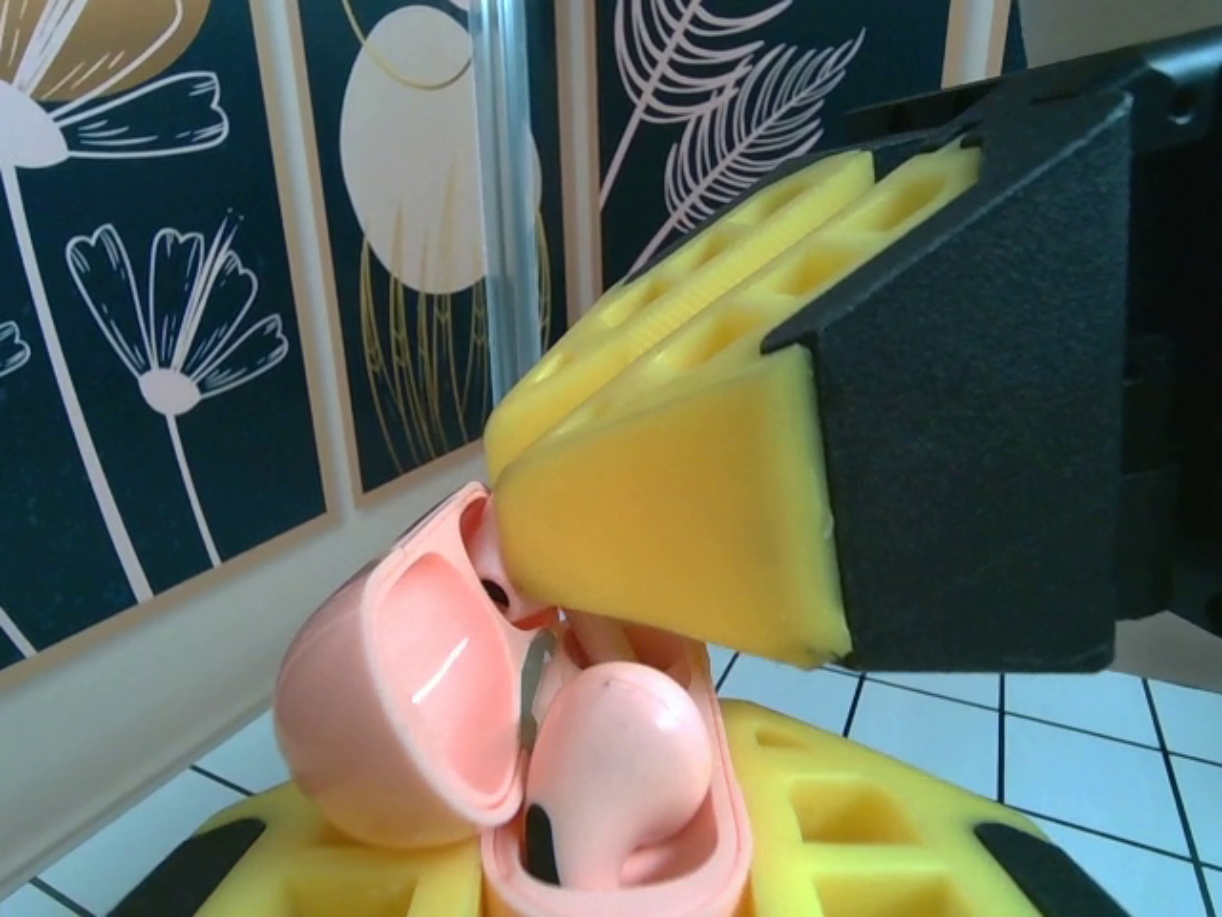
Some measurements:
- width across the salmon-pink charging case near 401,677: 2.3 centimetres
- estimated depth of the earbud near 621,763: 5.9 centimetres
